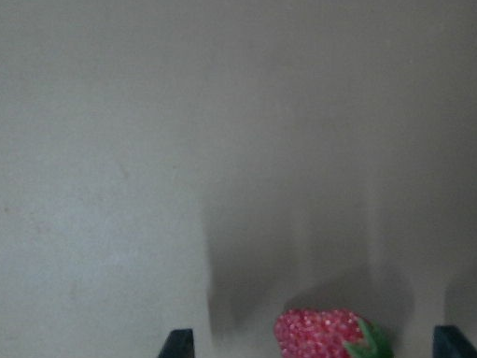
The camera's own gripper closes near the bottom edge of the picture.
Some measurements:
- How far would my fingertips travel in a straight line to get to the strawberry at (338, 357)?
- Around 2.7 centimeters.
